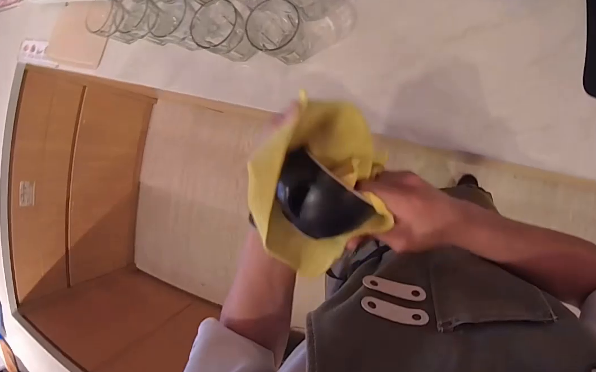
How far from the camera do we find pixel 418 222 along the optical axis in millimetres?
309

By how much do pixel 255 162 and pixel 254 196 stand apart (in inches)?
1.15

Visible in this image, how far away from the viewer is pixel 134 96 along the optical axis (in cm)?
144.1

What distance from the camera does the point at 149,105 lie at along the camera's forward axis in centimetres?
162.4

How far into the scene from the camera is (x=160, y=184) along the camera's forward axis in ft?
5.793

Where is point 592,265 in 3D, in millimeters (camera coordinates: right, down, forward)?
(334, 111, 289)

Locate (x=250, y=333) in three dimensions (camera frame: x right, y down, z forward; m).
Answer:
(-0.064, 0.178, 0.390)

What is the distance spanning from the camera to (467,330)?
0.253 m

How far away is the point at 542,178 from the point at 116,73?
1573 millimetres

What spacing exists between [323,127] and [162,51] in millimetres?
514

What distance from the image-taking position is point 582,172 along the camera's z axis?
1.518 feet

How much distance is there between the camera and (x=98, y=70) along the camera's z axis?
0.715 meters

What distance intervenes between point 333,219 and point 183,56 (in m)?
0.500

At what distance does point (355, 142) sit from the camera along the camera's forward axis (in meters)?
0.302

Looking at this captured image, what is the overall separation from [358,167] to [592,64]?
53.6 centimetres

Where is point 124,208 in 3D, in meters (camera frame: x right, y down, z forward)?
(-0.876, 0.133, 1.572)

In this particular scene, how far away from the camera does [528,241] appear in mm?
312

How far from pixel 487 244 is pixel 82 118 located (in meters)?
1.465
